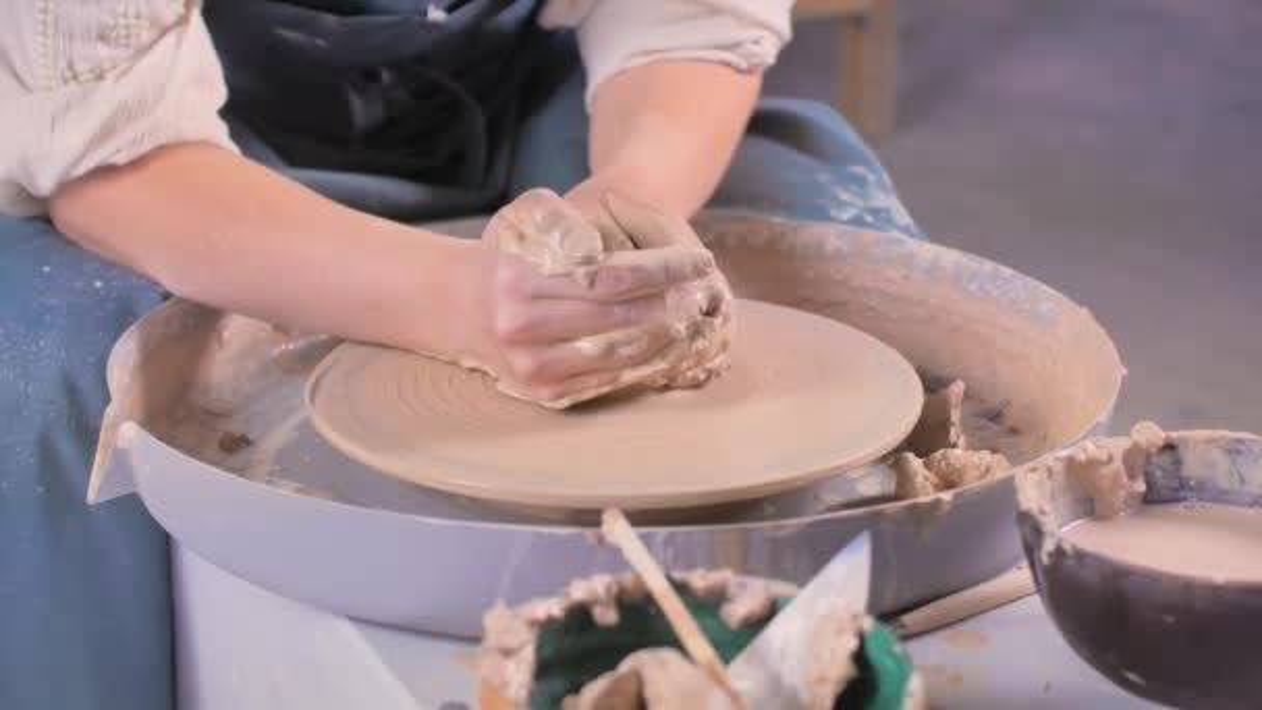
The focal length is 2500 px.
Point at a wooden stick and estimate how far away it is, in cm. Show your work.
Pixel: (966, 603)
Edge pixels: (895, 630), (1030, 578)
Span in the image = sqrt((1030 - 895)^2 + (630 - 578)^2) = 145 px
Real span: about 7.1 cm
Distance = focal length * real span / span in the image = 2500 * 7.1 / 145 = 122.4 cm
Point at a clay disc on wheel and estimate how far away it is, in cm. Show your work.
Pixel: (627, 434)
Edge pixels: (324, 434), (918, 410)
Span in the image = sqrt((918 - 324)^2 + (434 - 410)^2) = 594 px
Real span: about 31.4 cm
Distance = focal length * real span / span in the image = 2500 * 31.4 / 594 = 132.2 cm
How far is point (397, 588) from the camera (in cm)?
118.7
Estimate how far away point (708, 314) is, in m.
1.349
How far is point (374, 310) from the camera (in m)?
1.404
